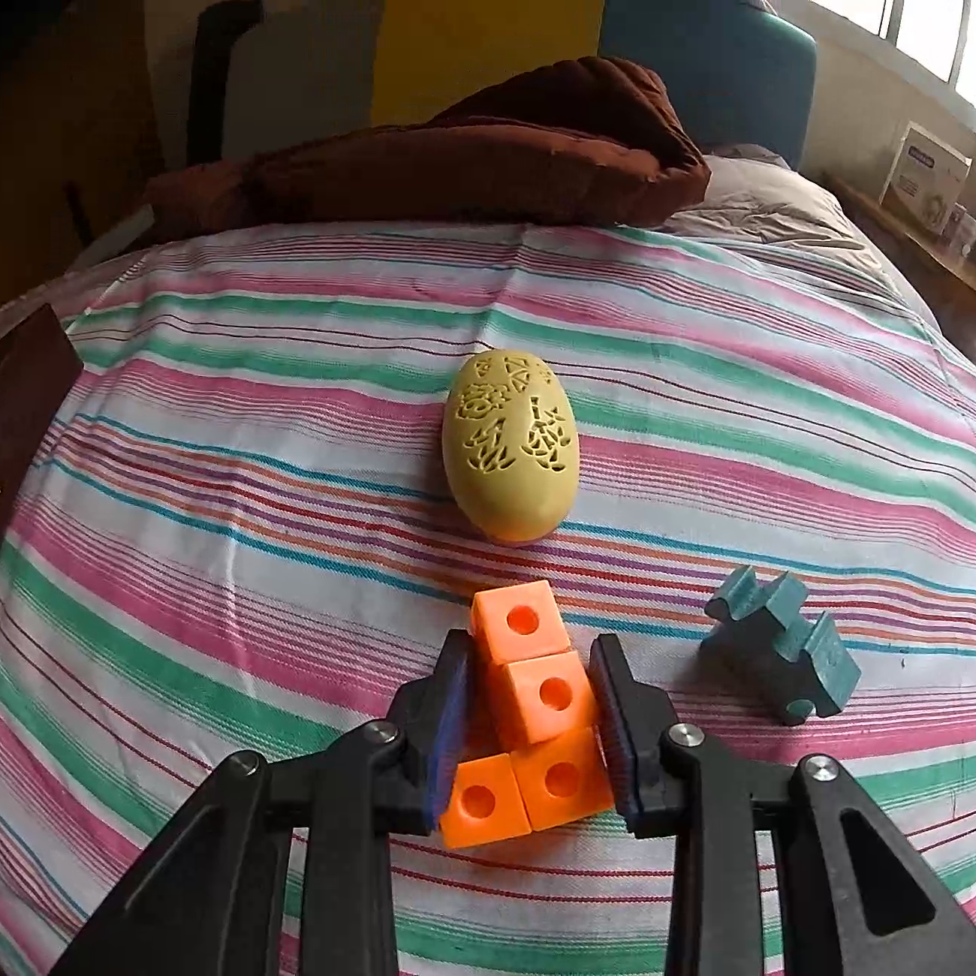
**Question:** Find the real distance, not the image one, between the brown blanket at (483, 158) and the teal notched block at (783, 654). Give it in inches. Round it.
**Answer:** 12

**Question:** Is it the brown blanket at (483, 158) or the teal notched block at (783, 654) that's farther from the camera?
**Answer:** brown blanket

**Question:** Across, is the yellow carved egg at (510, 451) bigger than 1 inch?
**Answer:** Yes

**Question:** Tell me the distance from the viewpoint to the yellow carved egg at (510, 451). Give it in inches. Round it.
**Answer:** 5

